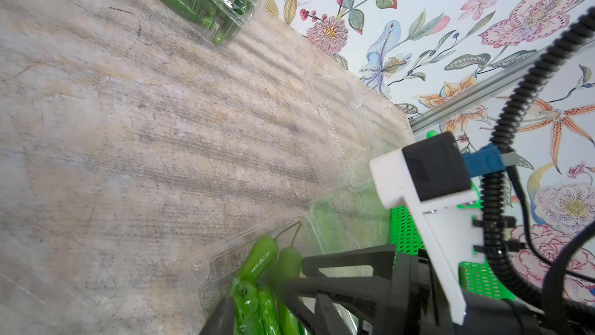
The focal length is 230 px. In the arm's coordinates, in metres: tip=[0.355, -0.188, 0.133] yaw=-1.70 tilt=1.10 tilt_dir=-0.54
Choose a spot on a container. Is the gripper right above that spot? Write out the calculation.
Container: at (218, 3)
Going straight down, the gripper lands at: (180, 310)
Error right in the image ≈ -0.028 m (measured in the arm's xy plane; from this camera angle, the point appears right of the landing spot)
Error up in the image ≈ 0.294 m
Image right, in the arm's axes = (cos(yaw), sin(yaw)) = (cos(-1.70), sin(-1.70)) = (-0.129, -0.992)
Image up, in the arm's axes = (-sin(yaw), cos(yaw)) = (0.992, -0.129)
Move = error right × image right + error up × image up = -0.028 × (-0.129, -0.992) + 0.294 × (0.992, -0.129) = (0.295, -0.010) m
New position = tip + move = (0.355, -0.188) + (0.295, -0.010) = (0.650, -0.198) m
Distance to move = √(0.295² + (-0.010)²) = 0.295 m
Lined up (within 0.02 m)? 0.295 ≥ 0.02, so no
